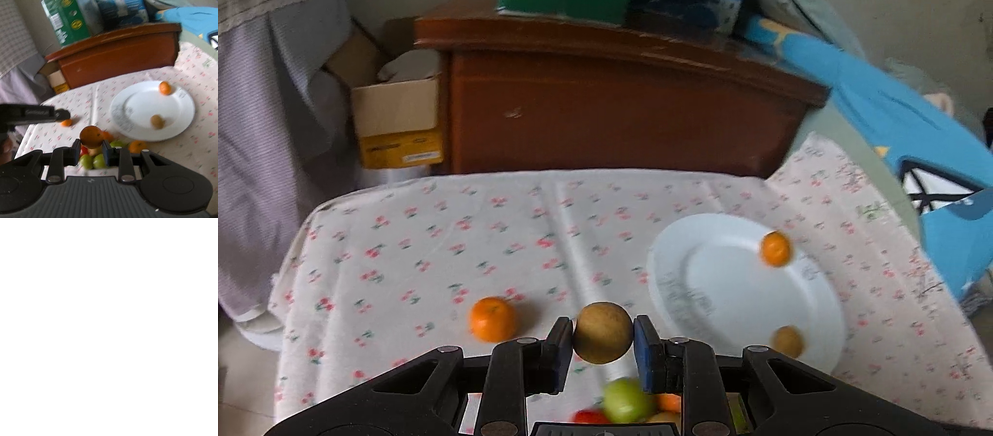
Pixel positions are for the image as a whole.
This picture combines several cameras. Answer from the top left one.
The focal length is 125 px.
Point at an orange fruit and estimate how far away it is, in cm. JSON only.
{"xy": [91, 136], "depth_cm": 13.9}
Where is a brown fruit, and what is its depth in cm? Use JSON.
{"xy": [157, 121], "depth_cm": 21.1}
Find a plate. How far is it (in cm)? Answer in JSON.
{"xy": [143, 107], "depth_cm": 28.2}
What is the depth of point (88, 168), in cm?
20.5
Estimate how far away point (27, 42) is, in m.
0.547
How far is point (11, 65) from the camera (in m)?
0.497
